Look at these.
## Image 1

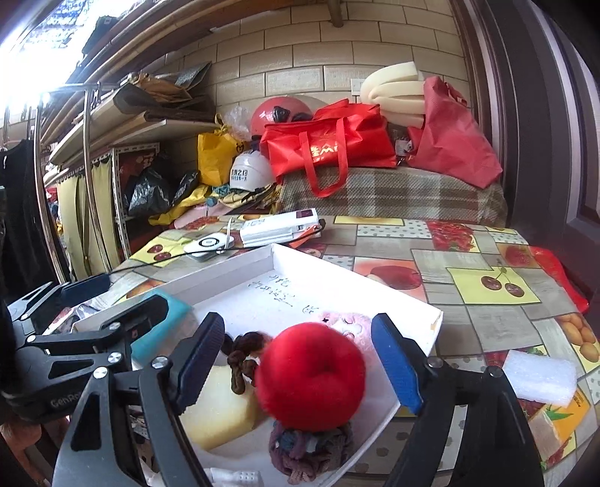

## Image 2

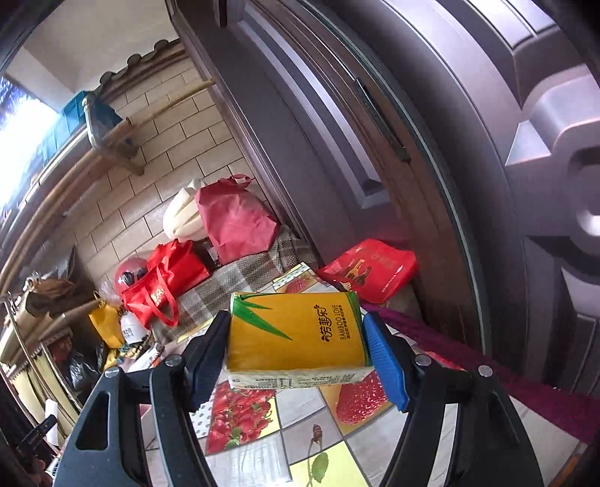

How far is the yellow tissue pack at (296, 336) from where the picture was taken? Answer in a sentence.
Looking through the camera, the yellow tissue pack at (296, 336) is about 10.1 cm away.
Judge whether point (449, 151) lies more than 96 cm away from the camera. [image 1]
No.
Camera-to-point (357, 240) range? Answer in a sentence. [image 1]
Seen from the camera, point (357, 240) lies at a depth of 43.6 cm.
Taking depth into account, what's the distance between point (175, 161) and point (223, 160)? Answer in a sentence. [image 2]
From point (175, 161) to point (223, 160) it is 27.6 cm.
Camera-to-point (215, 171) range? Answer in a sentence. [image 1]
Seen from the camera, point (215, 171) lies at a depth of 82.5 cm.
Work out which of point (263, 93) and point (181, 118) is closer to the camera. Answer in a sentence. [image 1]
Of point (263, 93) and point (181, 118), nearest the camera position is point (181, 118).
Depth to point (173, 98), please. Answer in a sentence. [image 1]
The z-distance from the camera to point (173, 98) is 70.2 cm.
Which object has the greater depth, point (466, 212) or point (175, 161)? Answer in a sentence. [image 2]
Between point (175, 161) and point (466, 212), the one that lies farther from the camera is point (175, 161).
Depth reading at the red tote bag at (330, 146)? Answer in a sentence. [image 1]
The depth of the red tote bag at (330, 146) is 58.6 cm.
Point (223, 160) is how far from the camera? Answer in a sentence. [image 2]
Point (223, 160) sits 111.9 cm from the camera.
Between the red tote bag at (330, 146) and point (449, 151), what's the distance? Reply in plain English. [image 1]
Straight-line distance, the red tote bag at (330, 146) to point (449, 151): 34.1 cm.
